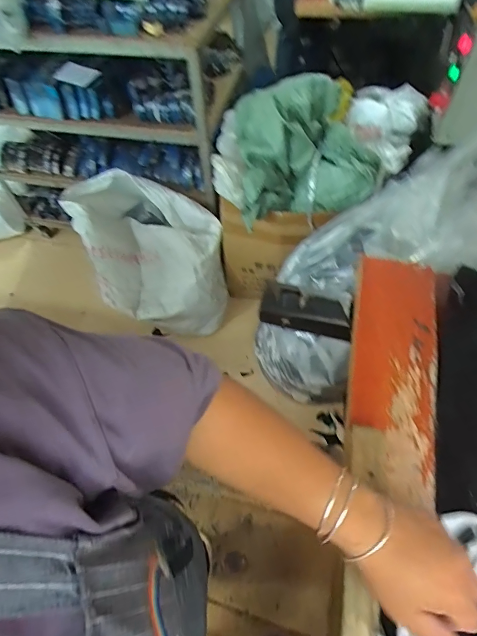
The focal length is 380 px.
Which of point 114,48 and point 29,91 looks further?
point 29,91

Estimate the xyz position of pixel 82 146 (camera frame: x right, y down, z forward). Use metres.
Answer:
(-0.598, -0.660, 1.473)

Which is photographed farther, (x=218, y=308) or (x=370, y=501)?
(x=218, y=308)

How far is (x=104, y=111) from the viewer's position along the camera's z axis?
1.255 meters

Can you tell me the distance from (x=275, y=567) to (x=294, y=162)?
1258mm

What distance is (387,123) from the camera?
4.005 feet

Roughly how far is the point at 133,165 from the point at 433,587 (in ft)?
5.368

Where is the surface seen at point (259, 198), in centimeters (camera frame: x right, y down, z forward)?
(6.7, -39.0, 125.1)

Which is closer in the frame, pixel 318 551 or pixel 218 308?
pixel 318 551

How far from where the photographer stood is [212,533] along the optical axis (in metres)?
1.208

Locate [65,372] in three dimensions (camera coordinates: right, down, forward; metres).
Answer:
(-0.095, 0.030, 0.211)

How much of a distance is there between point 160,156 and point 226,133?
0.304m

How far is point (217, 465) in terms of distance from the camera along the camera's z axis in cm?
34.1

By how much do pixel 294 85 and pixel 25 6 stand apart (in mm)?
790

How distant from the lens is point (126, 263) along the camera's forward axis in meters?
1.454

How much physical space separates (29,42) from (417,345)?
1239 millimetres

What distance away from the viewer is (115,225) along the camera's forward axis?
5.056 feet

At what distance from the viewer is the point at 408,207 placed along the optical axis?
84.6 centimetres

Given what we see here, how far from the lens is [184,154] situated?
147.1 cm

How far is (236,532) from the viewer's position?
3.974 ft

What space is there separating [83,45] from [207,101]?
0.498 meters

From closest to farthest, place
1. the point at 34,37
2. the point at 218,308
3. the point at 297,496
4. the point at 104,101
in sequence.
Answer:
the point at 297,496 → the point at 34,37 → the point at 104,101 → the point at 218,308

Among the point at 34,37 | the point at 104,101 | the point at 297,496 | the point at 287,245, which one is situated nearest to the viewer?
the point at 297,496
